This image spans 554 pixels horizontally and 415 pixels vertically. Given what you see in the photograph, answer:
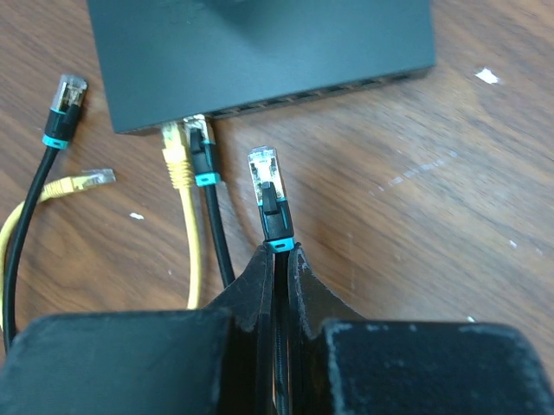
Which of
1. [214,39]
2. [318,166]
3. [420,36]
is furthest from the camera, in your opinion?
[318,166]

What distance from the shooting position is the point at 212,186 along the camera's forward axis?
18.0cm

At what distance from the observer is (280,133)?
182 millimetres

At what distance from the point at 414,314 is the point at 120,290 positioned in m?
0.182

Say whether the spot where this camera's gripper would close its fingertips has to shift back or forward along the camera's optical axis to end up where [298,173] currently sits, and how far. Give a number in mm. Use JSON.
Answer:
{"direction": "forward", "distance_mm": 34}

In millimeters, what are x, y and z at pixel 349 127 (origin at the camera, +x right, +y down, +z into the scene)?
(33, -44, 174)

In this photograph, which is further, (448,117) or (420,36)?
(448,117)

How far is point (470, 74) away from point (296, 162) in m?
0.092

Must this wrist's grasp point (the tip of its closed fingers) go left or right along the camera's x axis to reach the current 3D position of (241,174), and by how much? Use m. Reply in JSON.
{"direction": "left", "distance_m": 0.022}

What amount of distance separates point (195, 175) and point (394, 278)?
11.8 cm

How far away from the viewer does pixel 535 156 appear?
156 mm

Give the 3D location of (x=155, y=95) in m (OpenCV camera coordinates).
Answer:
(-0.064, -0.059, 0.169)

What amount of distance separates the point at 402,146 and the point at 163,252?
0.498ft

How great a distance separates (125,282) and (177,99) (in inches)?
4.94

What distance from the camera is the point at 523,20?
150mm

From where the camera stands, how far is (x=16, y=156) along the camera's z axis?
0.743 ft

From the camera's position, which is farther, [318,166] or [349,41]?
[318,166]

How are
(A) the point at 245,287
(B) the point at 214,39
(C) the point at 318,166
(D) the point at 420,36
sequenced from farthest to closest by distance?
(C) the point at 318,166 → (B) the point at 214,39 → (D) the point at 420,36 → (A) the point at 245,287

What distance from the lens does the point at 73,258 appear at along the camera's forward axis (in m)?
0.228

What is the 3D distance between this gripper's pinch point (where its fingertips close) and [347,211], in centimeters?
5.0

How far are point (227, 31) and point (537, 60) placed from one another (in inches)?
5.54

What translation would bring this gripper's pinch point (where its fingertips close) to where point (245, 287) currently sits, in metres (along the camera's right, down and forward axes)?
(-0.010, 0.004, -0.050)

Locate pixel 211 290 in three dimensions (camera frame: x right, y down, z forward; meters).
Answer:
(-0.044, 0.047, 0.207)

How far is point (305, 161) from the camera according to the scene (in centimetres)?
18.2

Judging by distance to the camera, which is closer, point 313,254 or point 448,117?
point 448,117

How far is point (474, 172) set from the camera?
6.44 inches

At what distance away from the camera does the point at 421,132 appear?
166 millimetres
